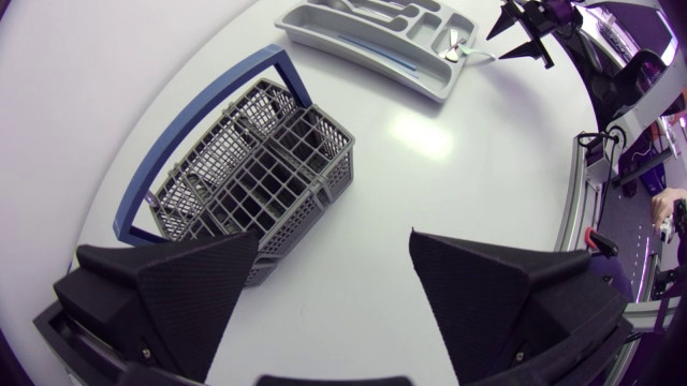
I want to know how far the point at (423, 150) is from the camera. 35.0 centimetres
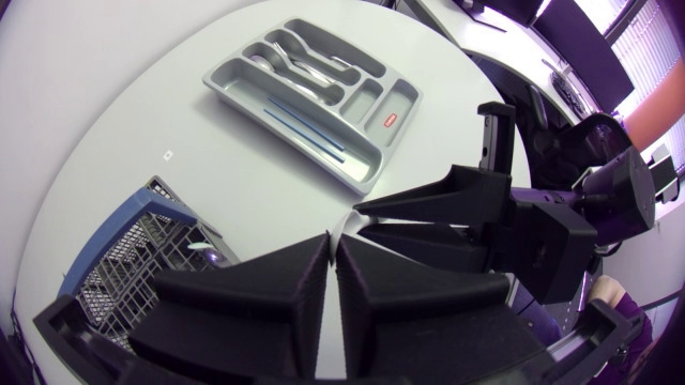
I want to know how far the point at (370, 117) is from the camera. 42.5 centimetres
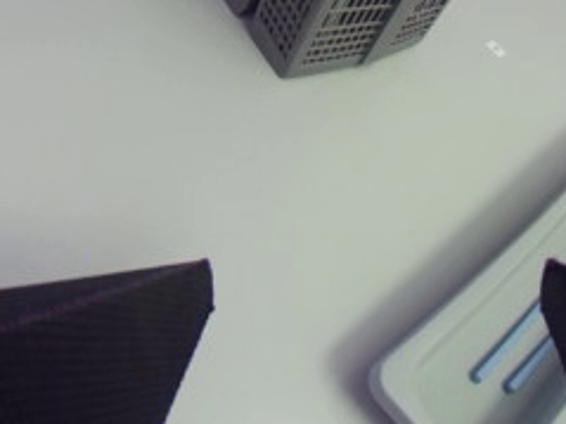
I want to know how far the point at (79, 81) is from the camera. 29.9 centimetres
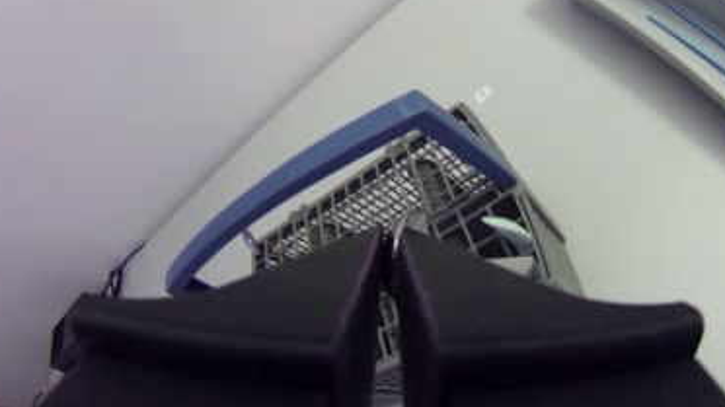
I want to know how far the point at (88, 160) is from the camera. 66.6 centimetres
